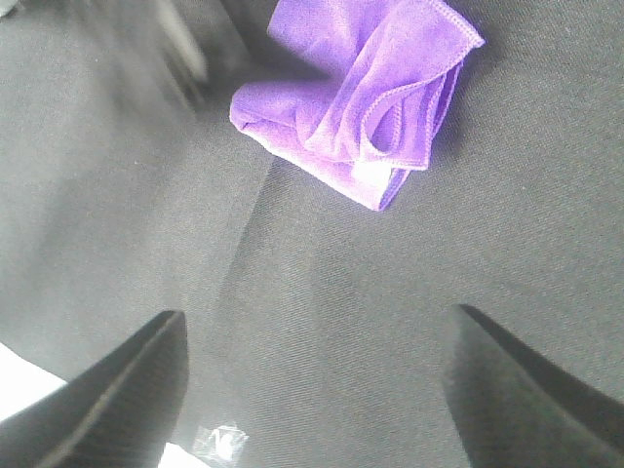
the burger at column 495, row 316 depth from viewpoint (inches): No burger in view.
direct distance the towel at column 361, row 97–the spot at column 505, row 111 (inches): 4
camera range to the spot at column 481, row 194 (inches): 13
